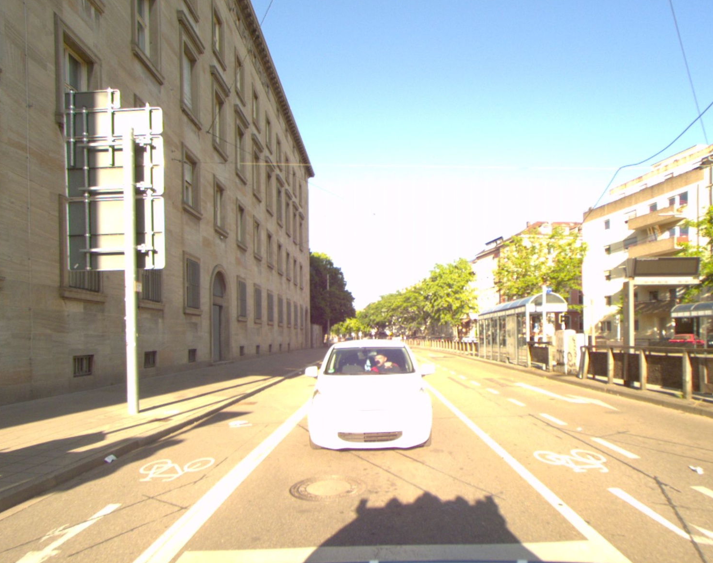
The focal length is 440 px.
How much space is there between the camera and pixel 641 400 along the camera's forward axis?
877 centimetres

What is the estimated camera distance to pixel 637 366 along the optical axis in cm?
992

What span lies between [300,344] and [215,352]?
22.1 meters

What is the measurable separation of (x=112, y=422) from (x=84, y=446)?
74.1 inches

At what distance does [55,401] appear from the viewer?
10.1 metres

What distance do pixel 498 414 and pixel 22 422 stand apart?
8.82 m

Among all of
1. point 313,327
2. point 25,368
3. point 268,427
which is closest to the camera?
point 268,427

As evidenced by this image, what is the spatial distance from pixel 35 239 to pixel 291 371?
11.6 meters

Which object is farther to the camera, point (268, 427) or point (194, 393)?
point (194, 393)

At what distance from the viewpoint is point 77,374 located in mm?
11154

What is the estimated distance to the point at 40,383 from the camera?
9831mm

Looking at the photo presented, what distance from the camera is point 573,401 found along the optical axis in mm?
9579

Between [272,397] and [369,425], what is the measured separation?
7558mm

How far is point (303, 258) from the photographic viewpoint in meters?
46.5

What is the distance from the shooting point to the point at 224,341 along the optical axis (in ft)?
73.2

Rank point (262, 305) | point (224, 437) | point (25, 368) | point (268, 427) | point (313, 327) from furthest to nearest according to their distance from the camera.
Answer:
1. point (313, 327)
2. point (262, 305)
3. point (25, 368)
4. point (268, 427)
5. point (224, 437)

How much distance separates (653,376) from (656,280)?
104 inches

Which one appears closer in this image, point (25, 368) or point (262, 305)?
point (25, 368)

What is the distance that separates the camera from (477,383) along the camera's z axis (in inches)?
534

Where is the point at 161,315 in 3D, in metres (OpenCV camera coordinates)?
(-6.72, 1.25, 15.51)

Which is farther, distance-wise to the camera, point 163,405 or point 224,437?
point 163,405

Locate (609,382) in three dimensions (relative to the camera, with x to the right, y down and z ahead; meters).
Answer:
(6.62, 2.61, 10.91)

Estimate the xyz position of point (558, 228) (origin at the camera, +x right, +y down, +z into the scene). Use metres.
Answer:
(22.69, -5.81, 49.50)
